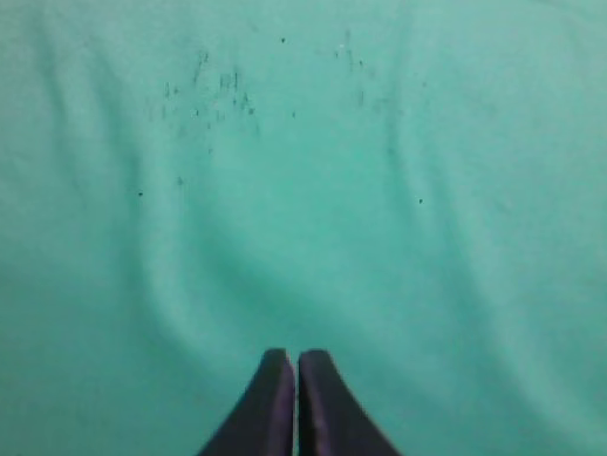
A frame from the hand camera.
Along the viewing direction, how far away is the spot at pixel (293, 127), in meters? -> 0.295
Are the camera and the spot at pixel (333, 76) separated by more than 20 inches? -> Nope
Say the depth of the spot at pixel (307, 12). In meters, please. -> 0.313
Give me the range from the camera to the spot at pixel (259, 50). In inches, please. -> 12.1
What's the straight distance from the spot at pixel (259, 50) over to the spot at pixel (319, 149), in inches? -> 2.6
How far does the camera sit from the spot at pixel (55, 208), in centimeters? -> 28.6
